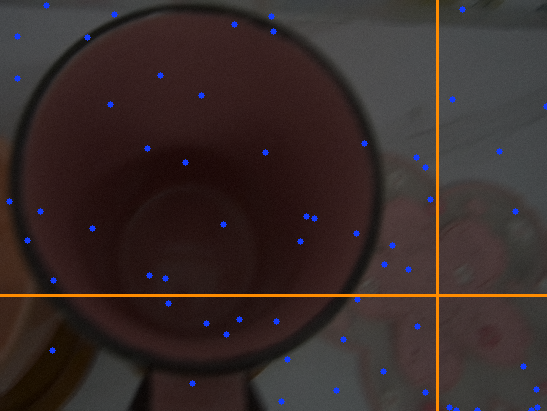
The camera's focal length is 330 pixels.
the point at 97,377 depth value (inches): 6.4
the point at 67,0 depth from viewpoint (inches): 9.8
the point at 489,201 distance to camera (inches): 9.6
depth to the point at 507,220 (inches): 9.5
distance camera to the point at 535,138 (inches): 10.6
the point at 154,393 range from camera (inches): 2.6
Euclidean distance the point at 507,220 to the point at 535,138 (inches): 2.6
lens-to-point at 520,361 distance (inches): 8.5
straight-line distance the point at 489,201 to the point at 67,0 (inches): 13.8
